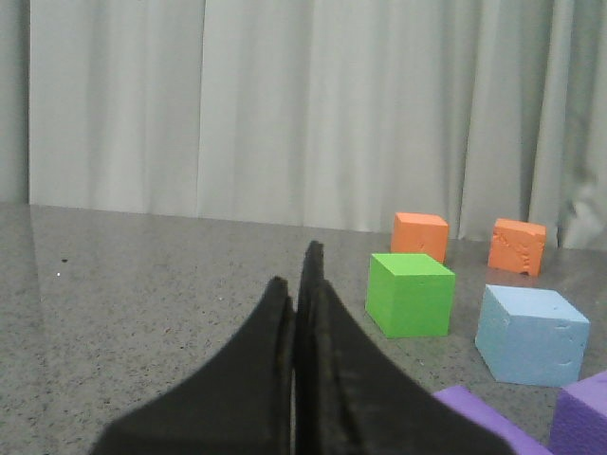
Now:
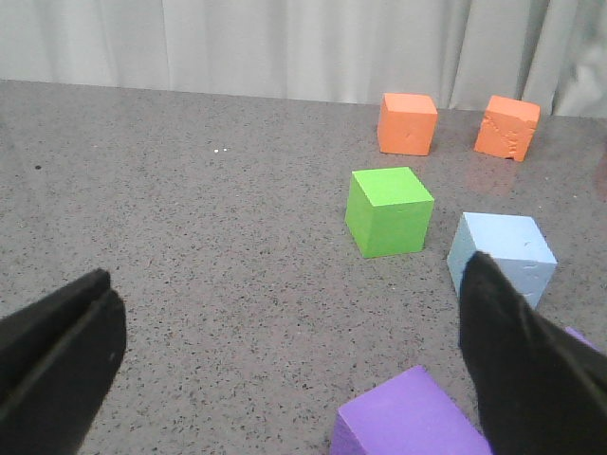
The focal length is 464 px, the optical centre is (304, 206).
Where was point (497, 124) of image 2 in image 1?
[507, 239]
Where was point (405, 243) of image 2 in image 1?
[429, 323]
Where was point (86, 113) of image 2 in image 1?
[116, 228]
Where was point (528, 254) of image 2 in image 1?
[559, 315]
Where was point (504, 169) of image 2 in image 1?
[520, 280]
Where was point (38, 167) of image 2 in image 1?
[65, 260]
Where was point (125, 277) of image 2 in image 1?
[140, 341]
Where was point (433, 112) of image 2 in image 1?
[444, 224]
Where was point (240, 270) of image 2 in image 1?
hidden
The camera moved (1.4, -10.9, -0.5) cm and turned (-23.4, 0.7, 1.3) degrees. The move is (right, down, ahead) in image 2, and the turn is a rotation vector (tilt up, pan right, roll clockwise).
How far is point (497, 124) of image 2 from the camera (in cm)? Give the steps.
In image 1: (507, 239)
Lens distortion: small
Without the rotation = (507, 239) rotated by (23.4, -0.7, -1.3) degrees = (510, 39)
Parallax in y = 39 - 124 = -85 px
Pixels from centre = 39 - 206 = -167 px
Depth = (focal length * move down - pixels from centre * move ahead) / parallax = (464 * (-10.9) - (-167) * (-0.5)) / (-85) = (-5057.6 - 83.5) / (-85) = -5141.1 / (-85) = 60.5 cm
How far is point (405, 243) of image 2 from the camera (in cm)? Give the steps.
In image 1: (429, 323)
Lens distortion: small
Without the rotation = (429, 323) rotated by (23.4, -0.7, -1.3) degrees = (421, 128)
Parallax in y = 128 - 243 = -115 px
Pixels from centre = 128 - 206 = -78 px
Depth = (focal length * move down - pixels from centre * move ahead) / parallax = (464 * (-10.9) - (-78) * (-0.5)) / (-115) = (-5057.6 - 39) / (-115) = -5096.6 / (-115) = 44.3 cm
